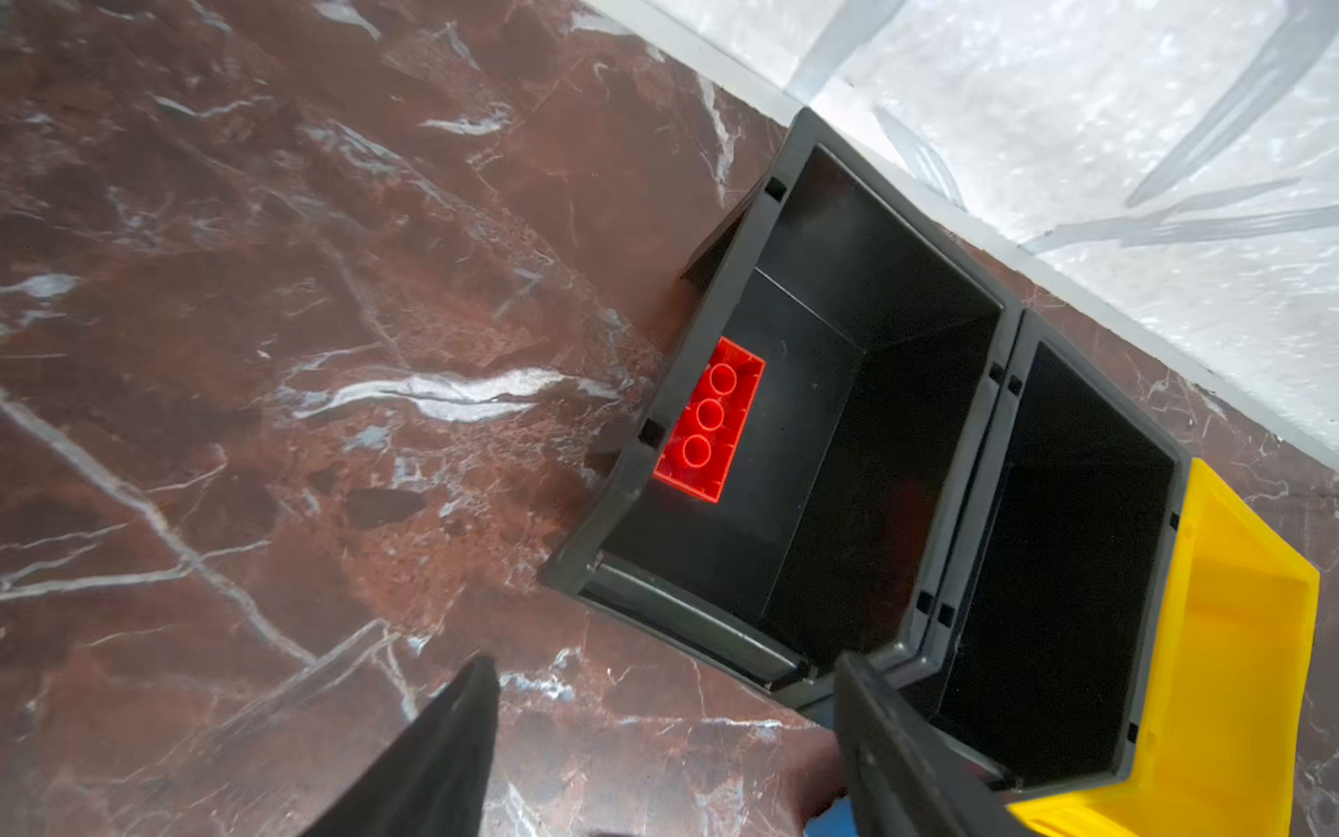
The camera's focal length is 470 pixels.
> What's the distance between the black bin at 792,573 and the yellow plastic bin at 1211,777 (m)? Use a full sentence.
The distance of the black bin at 792,573 from the yellow plastic bin at 1211,777 is about 0.236 m.
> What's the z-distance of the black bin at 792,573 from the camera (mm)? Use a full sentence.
The black bin at 792,573 lies at roughly 223 mm from the camera.
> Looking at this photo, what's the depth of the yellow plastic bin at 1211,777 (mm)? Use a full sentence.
Looking through the camera, the yellow plastic bin at 1211,777 is about 235 mm away.
